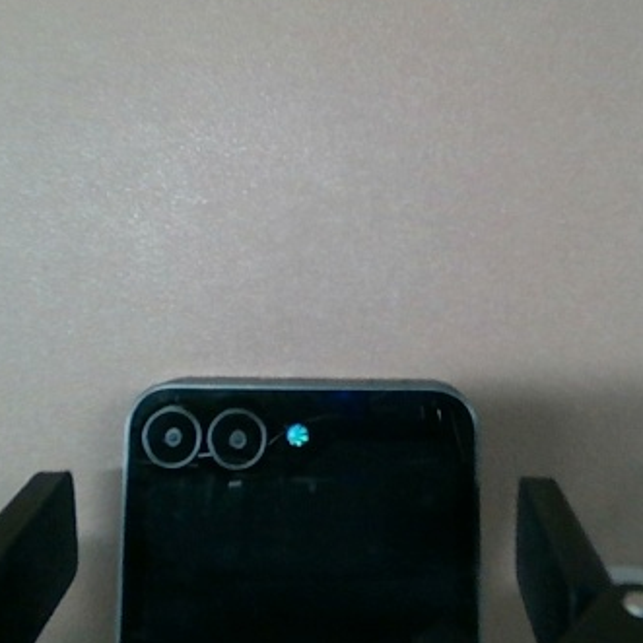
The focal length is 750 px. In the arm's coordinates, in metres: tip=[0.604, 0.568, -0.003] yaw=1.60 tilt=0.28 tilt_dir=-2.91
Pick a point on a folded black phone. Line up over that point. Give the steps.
Folded black phone: at (300, 533)
Going straight down, the gripper lands at: (303, 496)
Offset right in the image: about 0.000 m
Offset up in the image: about -0.006 m
Image right, in the arm's axes = (cos(yaw), sin(yaw)) = (cos(1.60), sin(1.60)) = (-0.029, 1.000)
Image up, in the arm's axes = (-sin(yaw), cos(yaw)) = (-1.000, -0.029)
Move = offset right * image right + offset up * image up = 0.000 * (-0.029, 1.000) + (-0.006) * (-1.000, -0.029) = (0.006, 0.000) m
Goal = tip + move = (0.604, 0.568) + (0.006, 0.000) = (0.610, 0.568) m
Distance to move = sqrt(0.006^2 + 0.000^2) = 0.006 m
Lined up already (within 0.02 m)? 0.006 < 0.02, so yes
